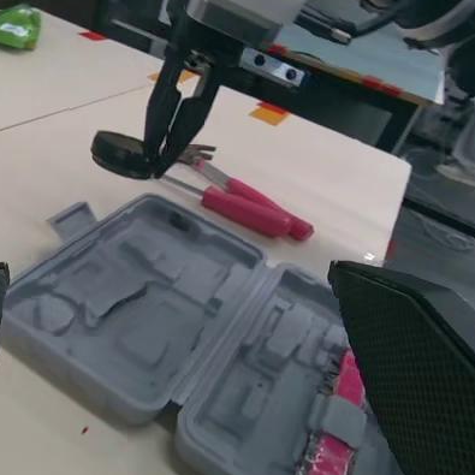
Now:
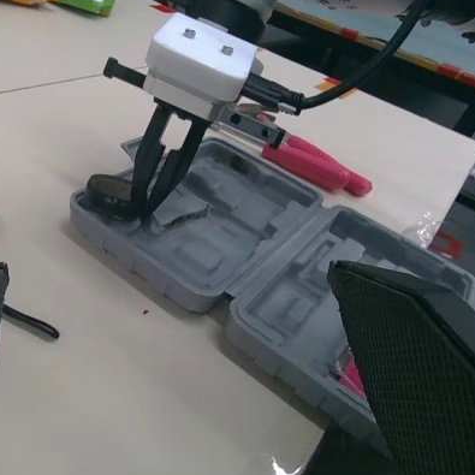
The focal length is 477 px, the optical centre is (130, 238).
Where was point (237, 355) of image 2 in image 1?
[189, 473]
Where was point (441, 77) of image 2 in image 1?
[365, 88]
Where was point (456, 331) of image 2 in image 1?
on the gripper
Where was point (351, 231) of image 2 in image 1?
[299, 290]
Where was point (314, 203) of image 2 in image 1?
[258, 263]
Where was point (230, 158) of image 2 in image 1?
[168, 215]
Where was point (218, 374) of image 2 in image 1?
out of view
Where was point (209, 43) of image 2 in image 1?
moved
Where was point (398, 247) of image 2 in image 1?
hidden
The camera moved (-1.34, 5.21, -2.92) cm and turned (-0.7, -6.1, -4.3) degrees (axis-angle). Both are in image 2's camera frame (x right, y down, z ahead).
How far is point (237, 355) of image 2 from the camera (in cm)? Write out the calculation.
In image 1: (189, 473)
Lens distortion: small
Without the rotation = (189, 473) rotated by (0.7, 6.1, 4.3) degrees = (223, 475)
Shift in y = 475 - 355 = 120 px
Pixels from centre = 475 - 238 = 237 px
Depth = (focal length * move down - pixels from centre * move ahead) / shift = (477 * 5.21 - 237 * (-2.92)) / 120 = (2485.17 - (-692.04)) / 120 = 3177.21 / 120 = 26.5 cm
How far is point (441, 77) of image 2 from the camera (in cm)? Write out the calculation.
In image 1: (365, 88)
Lens distortion: too large to triangulate
Estimated depth: about 118.1 cm
